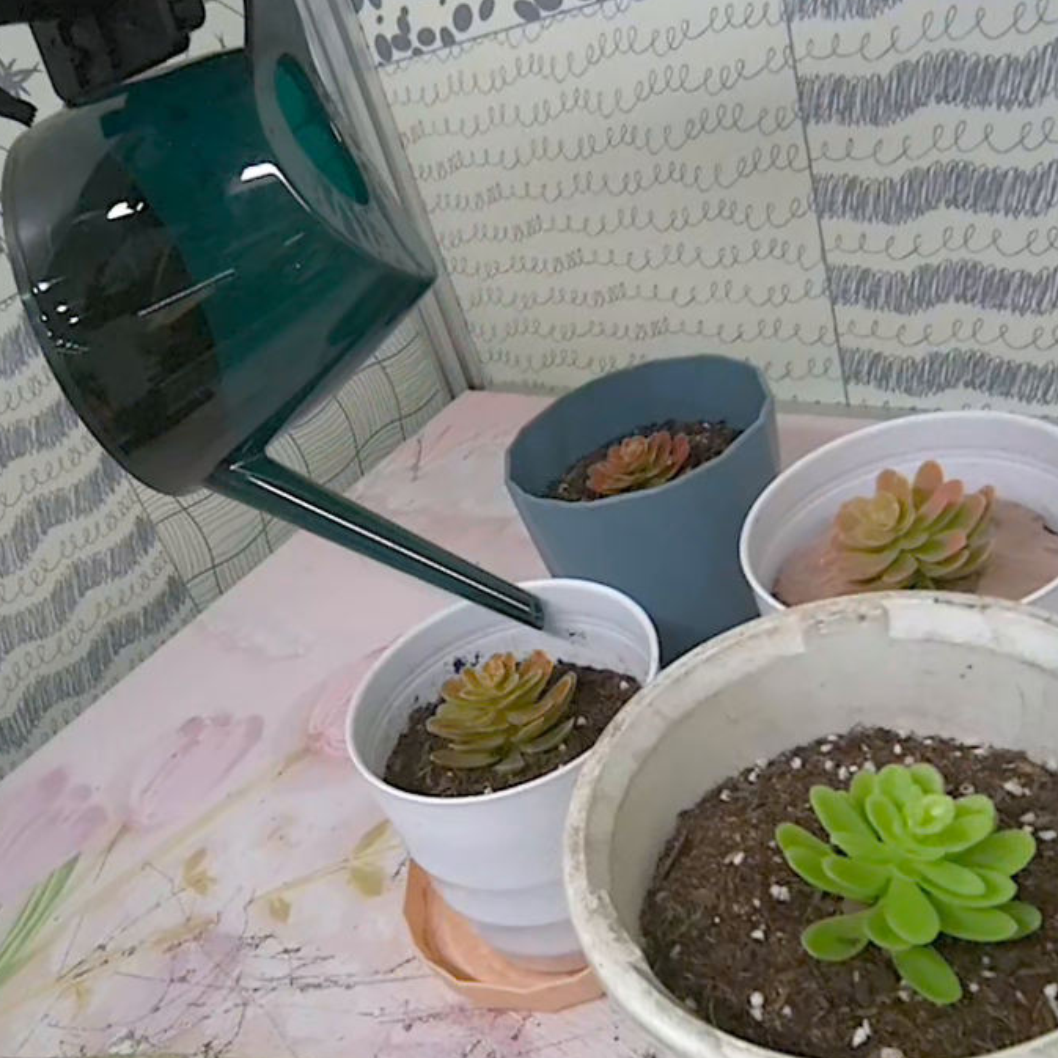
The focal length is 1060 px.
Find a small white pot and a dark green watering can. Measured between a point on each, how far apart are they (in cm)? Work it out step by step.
Small white pot: at (480, 841), depth ≈ 38.2 cm
Dark green watering can: at (217, 272), depth ≈ 42.7 cm
Gap in the image plane ≈ 23.1 cm
Depth gap = 42.7 - 38.2 = 4.5 cm
Straight-line distance = √(gap in the image plane² + depth gap²) = √(23.1² + 4.5²) = 23.5 cm
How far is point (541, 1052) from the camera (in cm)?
43.3
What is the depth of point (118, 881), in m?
0.628
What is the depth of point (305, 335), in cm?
44.2
